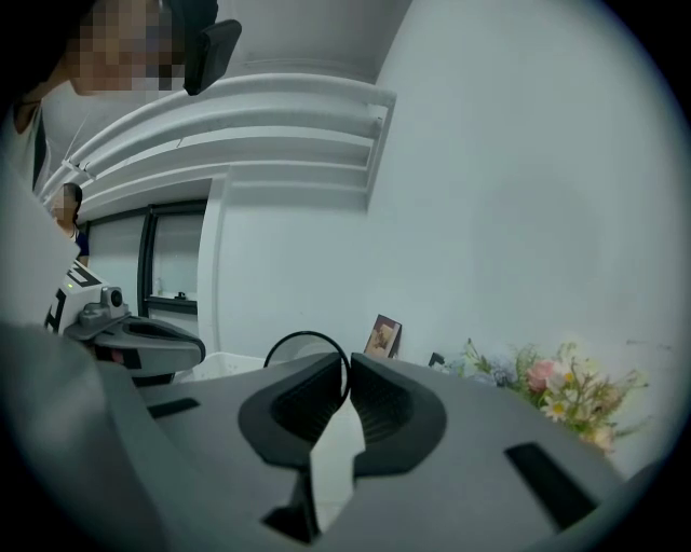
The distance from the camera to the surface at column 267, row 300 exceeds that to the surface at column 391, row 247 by twenty centimetres.
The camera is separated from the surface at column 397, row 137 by sixty-one centimetres.
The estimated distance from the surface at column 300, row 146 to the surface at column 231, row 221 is sixty-seven centimetres.
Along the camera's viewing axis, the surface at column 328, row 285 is ninety-eight centimetres out.
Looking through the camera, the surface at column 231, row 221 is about eighty-six centimetres away.
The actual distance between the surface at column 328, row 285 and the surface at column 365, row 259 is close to twenty-eight centimetres.
